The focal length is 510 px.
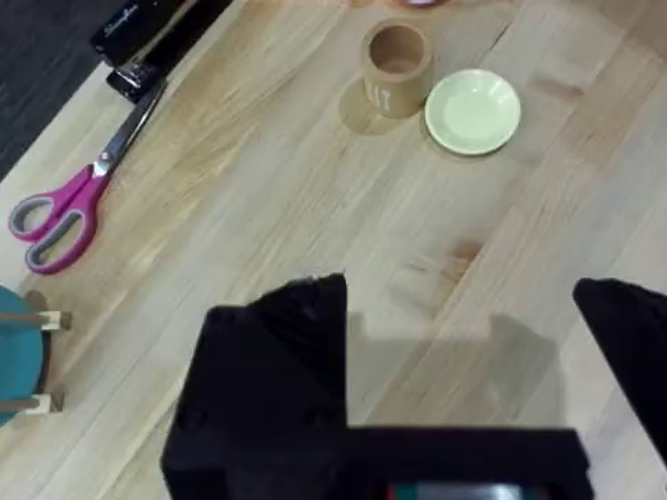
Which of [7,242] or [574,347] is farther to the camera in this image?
[7,242]

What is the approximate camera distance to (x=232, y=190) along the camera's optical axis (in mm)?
453

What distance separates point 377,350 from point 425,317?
1.86 inches

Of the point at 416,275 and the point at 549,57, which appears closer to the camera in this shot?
the point at 416,275

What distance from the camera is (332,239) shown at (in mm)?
429

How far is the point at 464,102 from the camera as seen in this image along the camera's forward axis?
0.436 metres

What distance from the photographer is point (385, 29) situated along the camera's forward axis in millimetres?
408

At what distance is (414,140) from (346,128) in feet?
0.203

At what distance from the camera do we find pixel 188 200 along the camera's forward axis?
457 mm

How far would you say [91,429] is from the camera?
1.372 feet

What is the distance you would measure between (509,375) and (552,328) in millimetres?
50

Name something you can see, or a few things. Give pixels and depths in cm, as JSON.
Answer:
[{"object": "brown container", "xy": [396, 56], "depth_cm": 43.1}, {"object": "pale yellow-green plate", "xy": [473, 113], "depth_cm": 43.3}]

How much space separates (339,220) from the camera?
432mm

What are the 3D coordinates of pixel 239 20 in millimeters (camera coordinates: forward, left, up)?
(496, 91, 223)

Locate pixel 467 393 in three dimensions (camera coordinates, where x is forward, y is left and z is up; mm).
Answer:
(384, -103, -110)

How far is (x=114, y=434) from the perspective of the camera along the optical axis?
415mm

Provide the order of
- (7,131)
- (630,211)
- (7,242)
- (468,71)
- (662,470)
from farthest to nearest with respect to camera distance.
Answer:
(7,131)
(7,242)
(468,71)
(630,211)
(662,470)

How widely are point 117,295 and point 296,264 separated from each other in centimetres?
15.9
